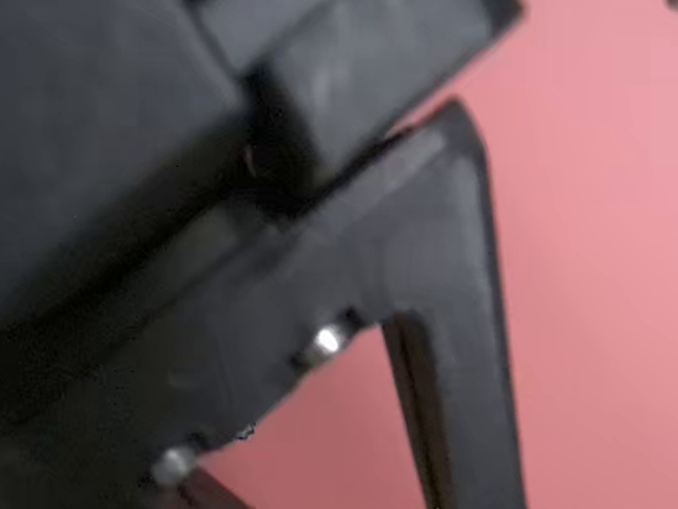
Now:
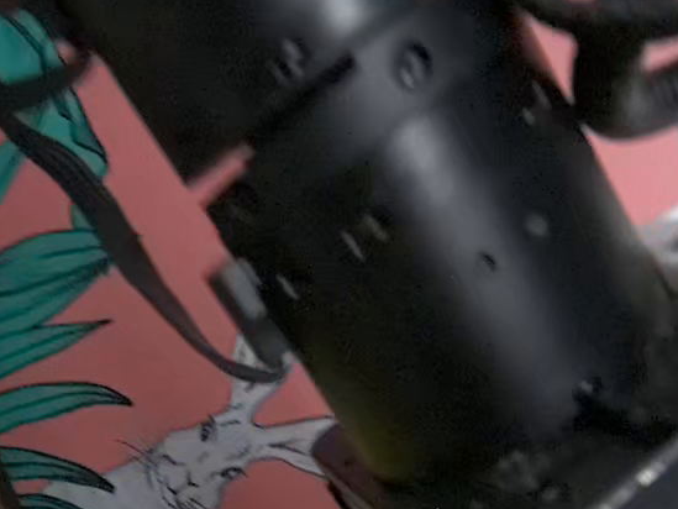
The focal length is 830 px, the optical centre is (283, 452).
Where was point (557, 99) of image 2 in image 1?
moved
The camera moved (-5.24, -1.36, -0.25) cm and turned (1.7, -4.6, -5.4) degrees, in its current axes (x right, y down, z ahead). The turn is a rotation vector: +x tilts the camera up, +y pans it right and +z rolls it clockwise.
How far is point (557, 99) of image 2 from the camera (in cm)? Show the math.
Same point in image 1: it moved, so can't triangulate
Depth ≈ 11.9 cm
